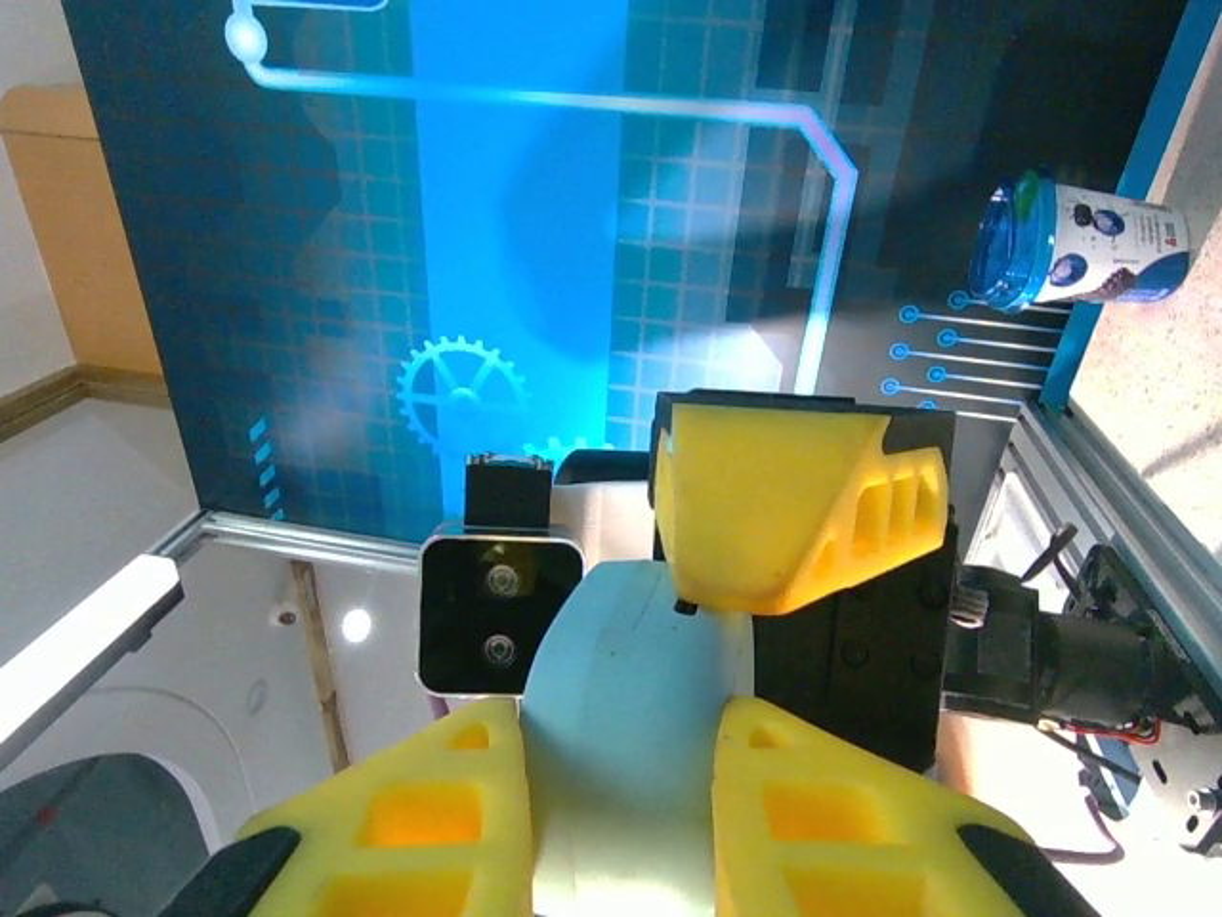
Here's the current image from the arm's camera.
**Question:** Looking at the picture, what's the actual width of the blue can? A rough figure will do.
**Answer:** 7 centimetres.

